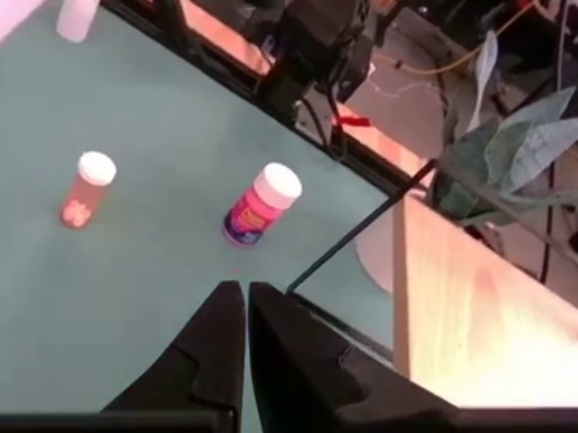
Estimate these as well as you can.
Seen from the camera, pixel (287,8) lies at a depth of 55.8 cm.
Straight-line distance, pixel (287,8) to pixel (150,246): 31.4 cm.
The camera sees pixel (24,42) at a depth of 46.7 cm.
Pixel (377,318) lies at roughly 51.8 cm from the camera.
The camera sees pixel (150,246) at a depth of 40.3 cm.
